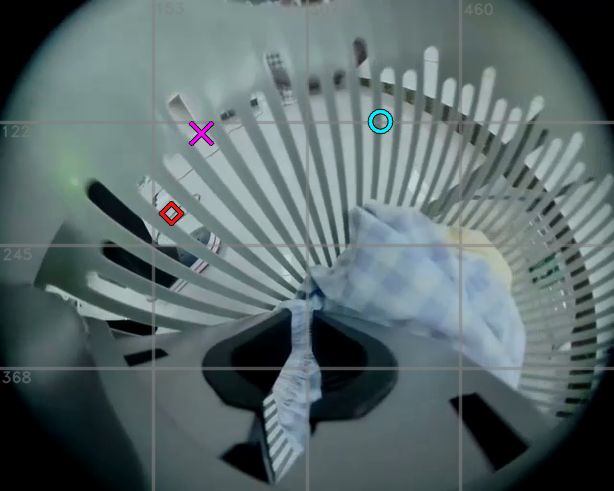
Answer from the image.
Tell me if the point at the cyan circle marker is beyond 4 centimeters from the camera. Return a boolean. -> True
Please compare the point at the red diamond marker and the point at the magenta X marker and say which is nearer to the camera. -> point at the red diamond marker
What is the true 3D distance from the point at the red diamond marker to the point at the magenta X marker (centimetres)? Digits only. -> 185.0
